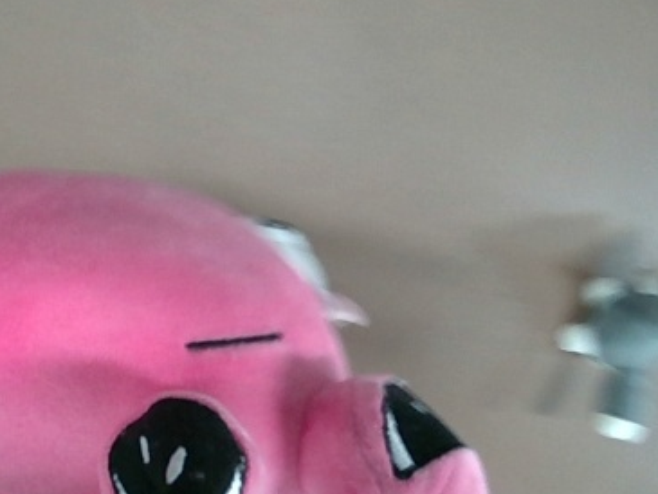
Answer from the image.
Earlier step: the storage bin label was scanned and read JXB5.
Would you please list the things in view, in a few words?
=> A large plush, a blurry grey-and-white object, and a plain beige-grey surface.
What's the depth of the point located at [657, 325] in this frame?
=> 90.5 centimetres
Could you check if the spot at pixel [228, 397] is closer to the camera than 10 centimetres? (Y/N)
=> N
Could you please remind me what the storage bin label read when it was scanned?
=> The storage bin label read JXB5.
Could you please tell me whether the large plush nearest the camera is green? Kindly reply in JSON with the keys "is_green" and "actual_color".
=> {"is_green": false, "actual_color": "pink"}
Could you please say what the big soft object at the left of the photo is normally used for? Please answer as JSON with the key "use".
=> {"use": "cuddling, playing or decoration"}
